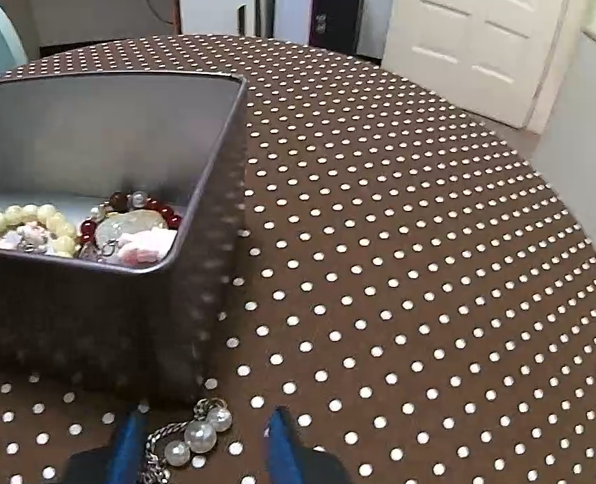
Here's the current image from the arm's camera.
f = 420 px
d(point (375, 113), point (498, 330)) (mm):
172
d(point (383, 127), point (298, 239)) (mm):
126
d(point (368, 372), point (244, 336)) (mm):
47
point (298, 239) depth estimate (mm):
187
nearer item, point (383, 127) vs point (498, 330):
point (498, 330)
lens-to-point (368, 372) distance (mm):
147
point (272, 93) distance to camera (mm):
286
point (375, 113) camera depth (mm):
284
